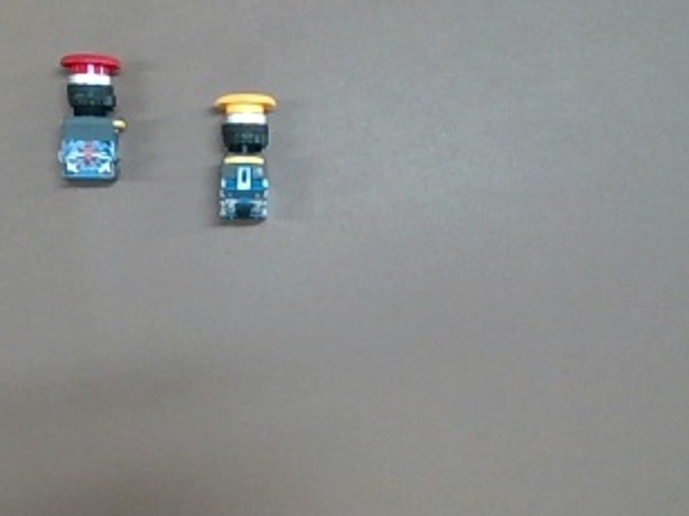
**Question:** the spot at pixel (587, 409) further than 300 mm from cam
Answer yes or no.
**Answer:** yes

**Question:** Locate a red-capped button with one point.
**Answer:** (90, 119)

